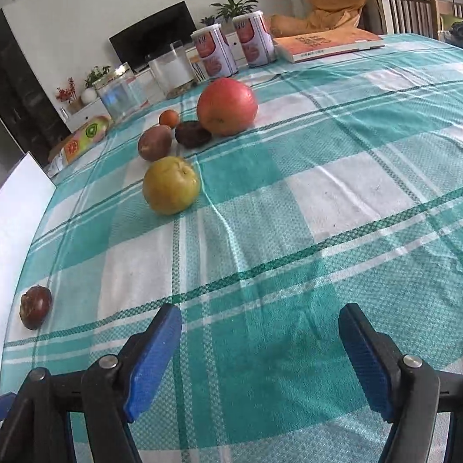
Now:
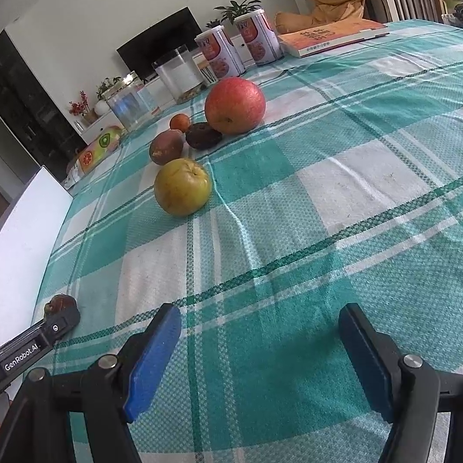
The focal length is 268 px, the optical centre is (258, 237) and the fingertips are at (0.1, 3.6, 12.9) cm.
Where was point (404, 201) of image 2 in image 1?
[389, 214]
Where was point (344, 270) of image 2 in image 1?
[328, 277]
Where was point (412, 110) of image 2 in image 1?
[401, 125]
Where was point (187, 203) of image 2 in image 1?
[174, 202]
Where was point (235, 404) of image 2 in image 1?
[221, 403]
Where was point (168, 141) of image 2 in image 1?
[157, 137]
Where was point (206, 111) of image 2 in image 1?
[198, 110]
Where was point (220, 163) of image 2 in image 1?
[209, 163]
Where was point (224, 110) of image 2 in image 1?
[217, 110]
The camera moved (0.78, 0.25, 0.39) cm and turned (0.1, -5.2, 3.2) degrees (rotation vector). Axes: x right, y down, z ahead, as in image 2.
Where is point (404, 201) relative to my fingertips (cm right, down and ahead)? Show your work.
Same point in image 1: (389, 214)
Lens distortion: too large to triangulate
Depth: about 14.9 cm
Right of the camera: about 9.1 cm
Down from the camera: about -2.3 cm
Offset = (right, down, depth) - fingertips = (9.1, -2.3, 14.9) - (0.1, 3.6, 12.9) = (9.0, -5.9, 2.0) cm
Is that point where the fingertips would close? no
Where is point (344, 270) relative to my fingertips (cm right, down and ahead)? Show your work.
Same point in image 1: (328, 277)
Lens distortion: small
With the camera's turn undone = (328, 277) rotated by (-0.1, 5.2, -3.2) degrees = (357, 274)
Parallax in x = 357 - 344 = 13 px
Pixels from centre = 357 - 258 = 99 px
Depth = (focal length * move right - pixels from centre * move ahead) / parallax = (268 * 0.78 - 99 * 0.39) / 13 = (209.04 - 38.61) / 13 = 170.43 / 13 = 13.1 cm
Right of the camera = (x - centre x) * depth / focal length = (344 - 258) * 13.1 / 268 = 4.2 cm
Down from the camera = (y - centre y) * depth / focal length = (270 - 237) * 13.1 / 268 = 1.6 cm
Offset = (right, down, depth) - fingertips = (4.2, 1.6, 13.1) - (0.1, 3.6, 12.9) = (4.1, -2.0, 0.2) cm
Is that point where the fingertips would close? no
